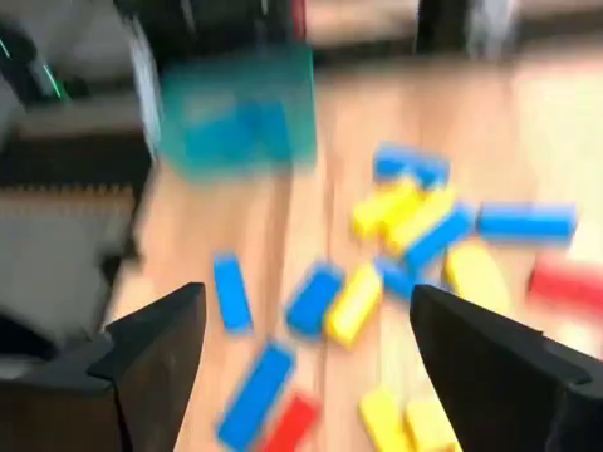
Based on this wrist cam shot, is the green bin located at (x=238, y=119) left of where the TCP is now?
yes

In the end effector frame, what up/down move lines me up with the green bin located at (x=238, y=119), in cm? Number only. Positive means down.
-0.5

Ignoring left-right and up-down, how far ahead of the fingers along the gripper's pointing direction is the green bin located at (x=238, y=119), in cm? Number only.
42.8

